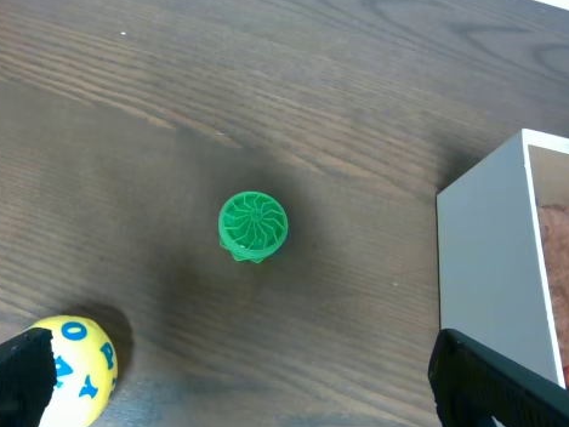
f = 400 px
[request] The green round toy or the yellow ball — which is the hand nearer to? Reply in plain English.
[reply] It would be the yellow ball.
